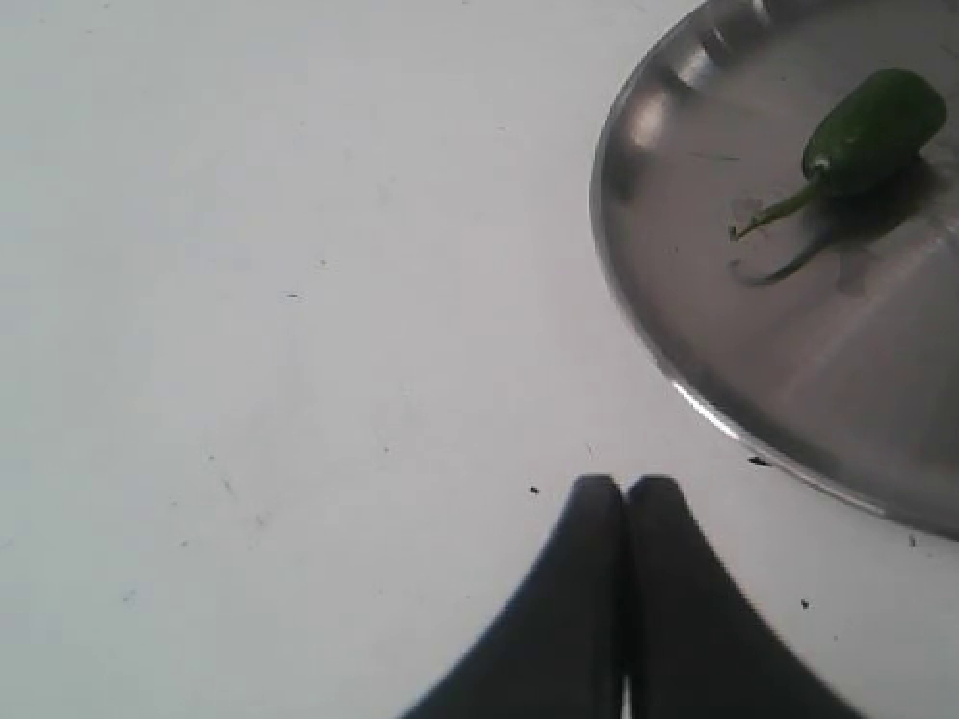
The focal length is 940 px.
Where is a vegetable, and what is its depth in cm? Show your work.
Position in the image: (879, 128)
Opposite edges: (809, 141), (865, 191)
Size in pixels = sqrt((865 - 809)^2 + (191 - 141)^2) = 75 px
Physical size: about 2.3 cm
Depth = focal length * physical size / size in pixels = 940 * 2.3 / 75 = 28.8 cm
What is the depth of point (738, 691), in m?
0.072
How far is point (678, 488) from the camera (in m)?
0.241
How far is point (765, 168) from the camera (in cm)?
31.3
